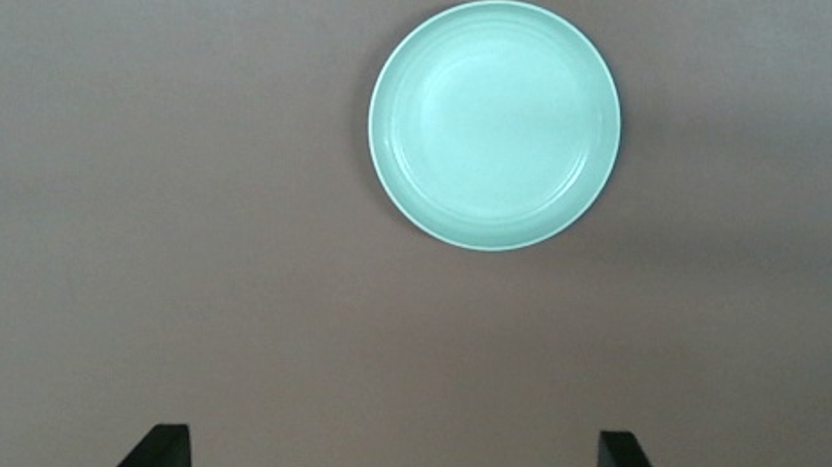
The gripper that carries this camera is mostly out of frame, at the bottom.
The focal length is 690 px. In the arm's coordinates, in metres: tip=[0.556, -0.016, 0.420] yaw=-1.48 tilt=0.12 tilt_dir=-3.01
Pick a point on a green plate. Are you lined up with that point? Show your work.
Green plate: pixel (492, 125)
Going straight down, the gripper lands at: (424, 173)
Offset right in the image ~ 0.058 m
Offset up in the image ~ 0.038 m
Image right, in the arm's axes = (cos(yaw), sin(yaw)) = (cos(-1.48), sin(-1.48)) = (0.091, -0.996)
Image up, in the arm's axes = (-sin(yaw), cos(yaw)) = (0.996, 0.091)
Move = offset right * image right + offset up * image up = 0.058 * (0.091, -0.996) + 0.038 * (0.996, 0.091) = (0.043, -0.054) m
Goal = tip + move = (0.556, -0.016) + (0.043, -0.054) = (0.599, -0.070) m
Length of the move = sqrt(0.043**2 + (-0.054)**2) = 0.069 m
Lined up (within 0.02 m)? 0.069 >= 0.02, so no
